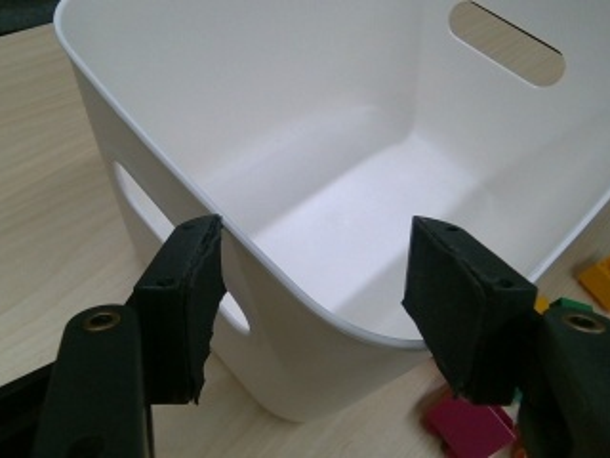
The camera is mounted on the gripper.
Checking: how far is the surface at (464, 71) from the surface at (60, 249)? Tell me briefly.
Around 29.7 cm, point to point.
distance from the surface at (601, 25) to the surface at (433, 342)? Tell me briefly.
Estimated: 24.3 cm.
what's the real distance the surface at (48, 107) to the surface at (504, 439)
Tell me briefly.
I'd say 36.8 cm.
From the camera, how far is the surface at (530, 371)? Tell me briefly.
Estimated at 7.2 cm.
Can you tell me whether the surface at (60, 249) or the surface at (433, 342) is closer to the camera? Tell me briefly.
That would be the surface at (433, 342).
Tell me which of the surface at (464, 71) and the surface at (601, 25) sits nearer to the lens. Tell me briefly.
The surface at (601, 25) is nearer the lens.
